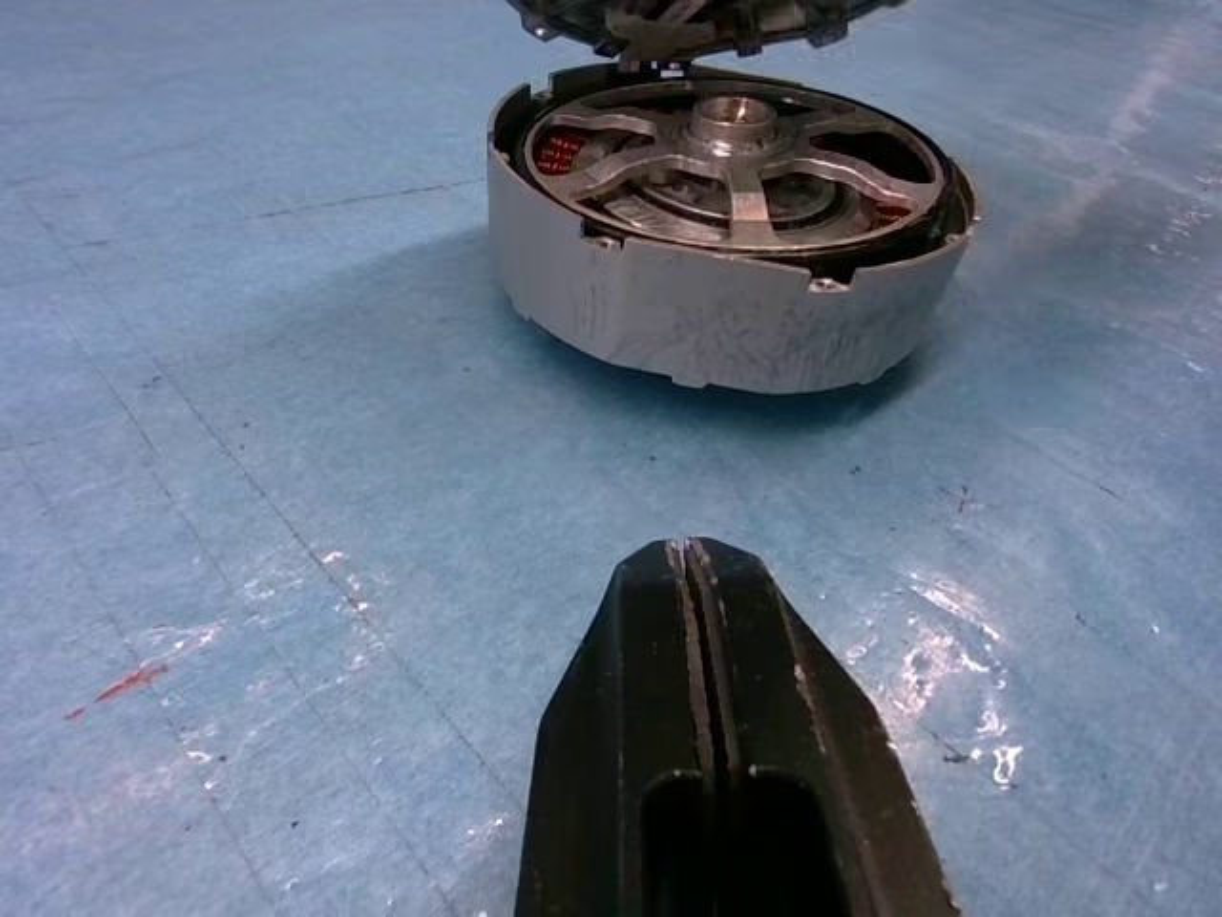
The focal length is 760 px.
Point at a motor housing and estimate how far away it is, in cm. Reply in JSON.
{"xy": [726, 268], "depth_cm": 11.6}
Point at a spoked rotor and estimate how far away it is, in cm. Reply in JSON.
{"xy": [734, 163], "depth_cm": 14.1}
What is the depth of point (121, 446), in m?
0.122
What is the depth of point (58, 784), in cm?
8.6
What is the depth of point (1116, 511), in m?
0.134
